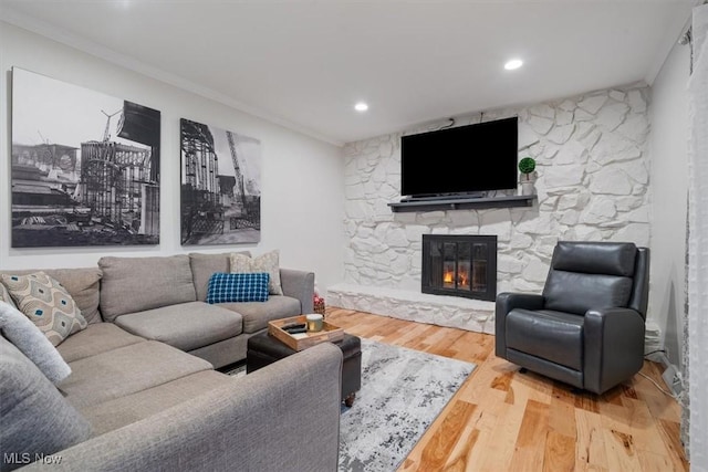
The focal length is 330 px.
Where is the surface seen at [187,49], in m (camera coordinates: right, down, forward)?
(-1.24, -1.39, 2.42)

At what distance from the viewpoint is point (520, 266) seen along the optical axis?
3543mm

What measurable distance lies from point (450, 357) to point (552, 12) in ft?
8.43

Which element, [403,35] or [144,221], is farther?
[144,221]

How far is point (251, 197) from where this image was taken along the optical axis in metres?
3.53

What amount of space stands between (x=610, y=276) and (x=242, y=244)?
331cm

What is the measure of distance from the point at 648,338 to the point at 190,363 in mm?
3416

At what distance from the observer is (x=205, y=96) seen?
3.13m

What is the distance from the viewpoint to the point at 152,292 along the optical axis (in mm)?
2465

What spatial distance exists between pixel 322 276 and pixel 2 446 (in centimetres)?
402

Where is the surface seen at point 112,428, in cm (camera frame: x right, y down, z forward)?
(-78, 62, 106)

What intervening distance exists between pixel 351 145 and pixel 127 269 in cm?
337

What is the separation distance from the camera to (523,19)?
2.07 metres

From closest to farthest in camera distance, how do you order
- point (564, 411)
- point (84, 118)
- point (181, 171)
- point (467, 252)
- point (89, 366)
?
point (89, 366) → point (564, 411) → point (84, 118) → point (181, 171) → point (467, 252)

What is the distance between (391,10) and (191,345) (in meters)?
2.46

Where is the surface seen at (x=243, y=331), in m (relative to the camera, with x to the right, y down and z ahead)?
(-0.84, 0.73, 2.49)

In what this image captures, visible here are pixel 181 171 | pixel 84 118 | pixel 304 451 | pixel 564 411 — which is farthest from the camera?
pixel 181 171

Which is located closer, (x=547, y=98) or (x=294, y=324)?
(x=294, y=324)

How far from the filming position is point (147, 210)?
8.91 feet

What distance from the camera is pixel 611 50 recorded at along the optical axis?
242cm

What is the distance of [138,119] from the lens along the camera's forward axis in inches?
104

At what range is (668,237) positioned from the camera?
8.11ft

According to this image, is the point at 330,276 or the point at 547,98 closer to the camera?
the point at 547,98
